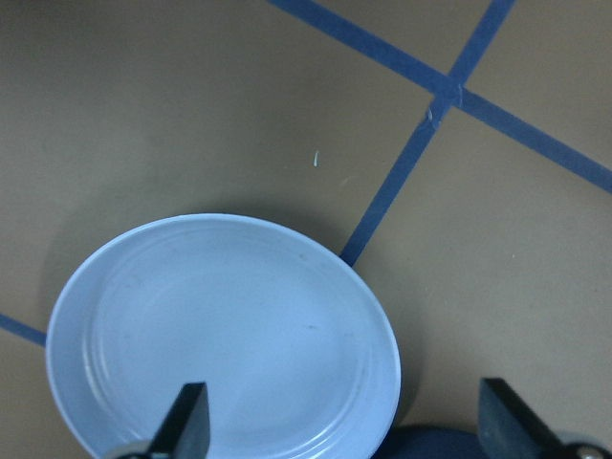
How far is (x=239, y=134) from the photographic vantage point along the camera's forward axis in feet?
0.75

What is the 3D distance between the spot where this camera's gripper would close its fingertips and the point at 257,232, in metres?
0.10

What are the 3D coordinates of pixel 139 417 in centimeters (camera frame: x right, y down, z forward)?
(-10.6, 11.8, 28.0)

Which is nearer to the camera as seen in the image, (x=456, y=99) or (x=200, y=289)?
(x=456, y=99)

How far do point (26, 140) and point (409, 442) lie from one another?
0.915 feet

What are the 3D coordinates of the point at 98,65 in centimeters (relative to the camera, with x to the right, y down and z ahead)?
(-10.4, -8.2, 22.1)

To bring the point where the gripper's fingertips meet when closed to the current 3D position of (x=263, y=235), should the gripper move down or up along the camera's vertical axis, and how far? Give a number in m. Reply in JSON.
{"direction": "up", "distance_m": 0.054}

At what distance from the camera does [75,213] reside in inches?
9.75

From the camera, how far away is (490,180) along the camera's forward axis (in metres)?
0.23

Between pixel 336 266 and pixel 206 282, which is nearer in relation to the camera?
pixel 336 266

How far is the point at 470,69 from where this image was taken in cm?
21.4

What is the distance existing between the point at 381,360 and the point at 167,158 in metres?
0.16

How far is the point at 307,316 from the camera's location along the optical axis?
256 millimetres

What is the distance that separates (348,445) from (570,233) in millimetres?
175

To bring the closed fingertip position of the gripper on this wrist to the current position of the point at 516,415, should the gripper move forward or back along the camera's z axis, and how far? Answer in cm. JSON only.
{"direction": "back", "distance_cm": 4.1}

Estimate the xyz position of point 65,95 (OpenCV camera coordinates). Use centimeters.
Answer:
(-12.4, -6.9, 22.6)

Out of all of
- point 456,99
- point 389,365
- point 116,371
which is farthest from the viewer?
point 116,371

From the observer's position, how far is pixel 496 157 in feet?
0.74

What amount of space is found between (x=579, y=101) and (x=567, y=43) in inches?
1.12

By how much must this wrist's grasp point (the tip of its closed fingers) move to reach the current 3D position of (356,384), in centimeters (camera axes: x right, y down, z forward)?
(1.7, 3.4, 10.3)

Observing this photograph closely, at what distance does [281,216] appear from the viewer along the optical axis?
0.24m

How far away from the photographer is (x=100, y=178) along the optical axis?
240 millimetres

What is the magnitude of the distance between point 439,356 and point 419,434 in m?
0.05

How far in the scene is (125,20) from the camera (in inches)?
8.40

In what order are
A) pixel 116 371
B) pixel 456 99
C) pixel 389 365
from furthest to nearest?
pixel 116 371 > pixel 389 365 > pixel 456 99

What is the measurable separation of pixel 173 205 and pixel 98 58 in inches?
3.19

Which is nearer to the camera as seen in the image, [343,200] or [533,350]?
[343,200]
